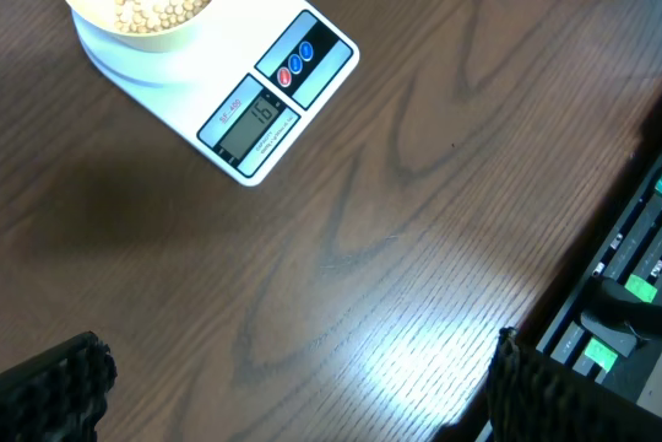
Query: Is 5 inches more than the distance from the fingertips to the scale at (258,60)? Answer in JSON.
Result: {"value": false}
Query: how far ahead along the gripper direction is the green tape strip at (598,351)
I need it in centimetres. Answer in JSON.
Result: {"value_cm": 17.2}
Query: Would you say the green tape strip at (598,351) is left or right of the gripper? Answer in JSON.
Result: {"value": "right"}
